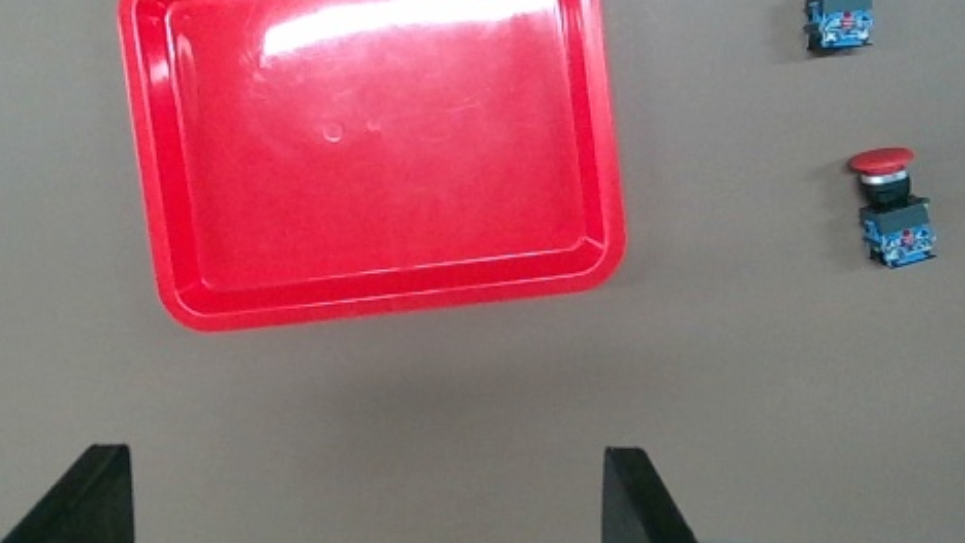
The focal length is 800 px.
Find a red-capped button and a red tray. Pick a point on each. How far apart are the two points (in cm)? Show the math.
Red-capped button: at (887, 159), depth ≈ 54.3 cm
Red tray: at (375, 132), depth ≈ 57.5 cm
Offset across the image ≈ 35.3 cm
Depth offset = 57.5 - 54.3 = 3.2 cm
Total distance = √(offset across the image² + depth offset²) = √(35.3² + 3.2²) = 35.4 cm
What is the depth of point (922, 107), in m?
0.560
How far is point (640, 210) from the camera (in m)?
0.573
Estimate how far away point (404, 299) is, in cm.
55.4
